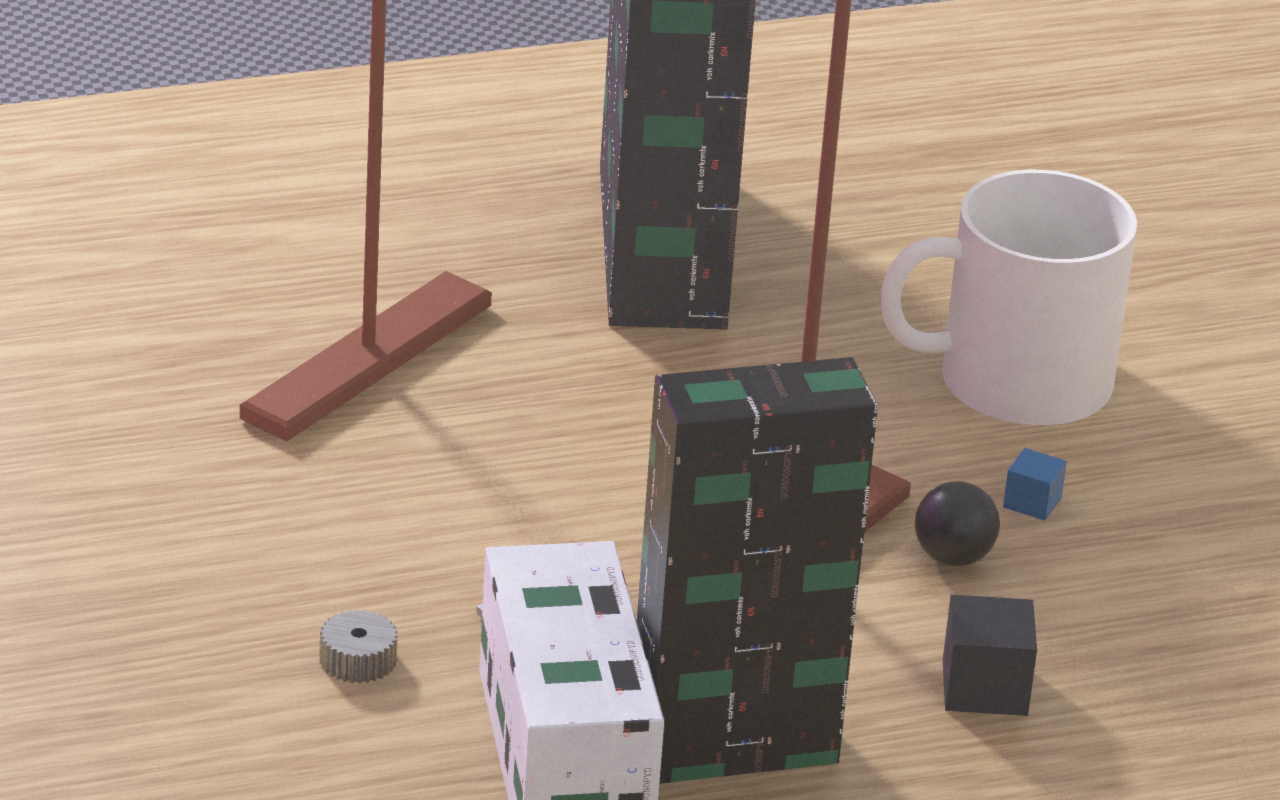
Q: Would you say the box near 754,562 sits under 2.9 m away from the camera?
A: Yes
Q: Tell me the distance from the viewpoint to the cube near 1034,484. (in m)
A: 2.10 m
Q: In this picture, how far from the camera is the block near 989,655? (in m)
A: 1.96 m
